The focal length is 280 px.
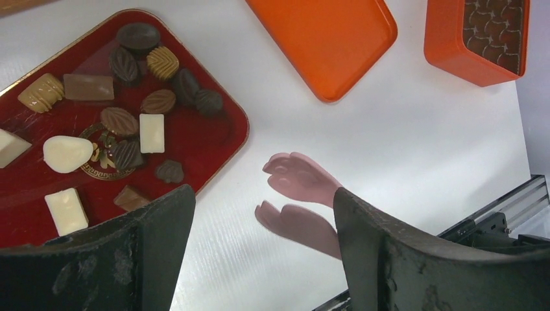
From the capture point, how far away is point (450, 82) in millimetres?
482

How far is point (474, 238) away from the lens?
485 millimetres

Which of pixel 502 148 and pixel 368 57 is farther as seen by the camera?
pixel 502 148

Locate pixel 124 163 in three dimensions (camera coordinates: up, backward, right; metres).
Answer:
(-0.006, -0.250, -0.135)

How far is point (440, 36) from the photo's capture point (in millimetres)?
430

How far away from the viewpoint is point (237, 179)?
31.4 cm

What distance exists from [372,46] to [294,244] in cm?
29.9

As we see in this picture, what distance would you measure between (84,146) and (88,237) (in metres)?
0.196

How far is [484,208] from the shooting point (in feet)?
1.695

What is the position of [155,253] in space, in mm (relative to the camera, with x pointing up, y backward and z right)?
(-35, -101, -43)

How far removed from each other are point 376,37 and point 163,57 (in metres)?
0.302

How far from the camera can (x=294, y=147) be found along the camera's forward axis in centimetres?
34.7

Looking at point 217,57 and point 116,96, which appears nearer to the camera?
point 116,96

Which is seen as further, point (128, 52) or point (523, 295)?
point (128, 52)

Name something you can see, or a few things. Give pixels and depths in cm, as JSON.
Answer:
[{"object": "dark red tray", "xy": [214, 139], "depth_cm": 29.9}]

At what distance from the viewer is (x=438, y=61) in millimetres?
450

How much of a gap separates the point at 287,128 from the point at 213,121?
93 millimetres

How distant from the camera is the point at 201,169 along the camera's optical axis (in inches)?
11.50
